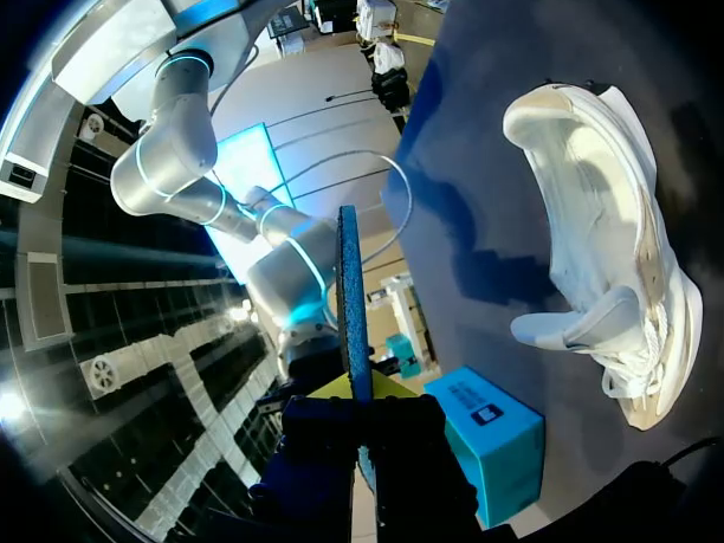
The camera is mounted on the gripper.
- For this image, determine the depth of the point at x=280, y=111.
[A] 1.94 meters
[B] 0.96 meters
- A
- Find the real distance, not the image one, between the point at x=381, y=342 and the point at x=544, y=146.
[A] 1.62 meters
[B] 2.38 meters
[C] 1.10 meters
[D] 0.75 meters
- B
- The point at x=186, y=284: more than 6 meters from the lens or not?
[A] No
[B] Yes
- A
- Pick the nearer of the point at x=377, y=193 and the point at x=544, y=146.
[A] the point at x=544, y=146
[B] the point at x=377, y=193
- A
- Along the viewing direction, how far away is the point at x=381, y=342?
[A] 2.37 meters
[B] 3.44 meters
[C] 1.63 meters
[D] 1.12 meters
- A
- Could you estimate how far the point at x=557, y=196 is from the camera?
[A] 0.07 meters
[B] 0.14 meters
[C] 0.27 meters
[D] 0.53 meters
- B
- Checking: how far is the point at x=377, y=193 from the point at x=557, y=196?
[A] 3.96 meters
[B] 2.10 meters
- B
